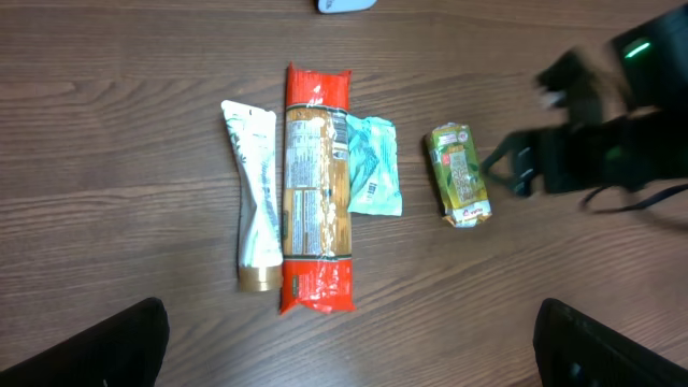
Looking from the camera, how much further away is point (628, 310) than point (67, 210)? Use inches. 8.4 inches.
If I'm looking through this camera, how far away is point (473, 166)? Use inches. 18.3 inches.
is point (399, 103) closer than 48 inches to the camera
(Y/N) Y.
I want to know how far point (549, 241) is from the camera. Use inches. 21.7 inches.
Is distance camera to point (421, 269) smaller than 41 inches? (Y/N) Y.
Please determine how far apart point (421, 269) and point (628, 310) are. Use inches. 15.5 inches.
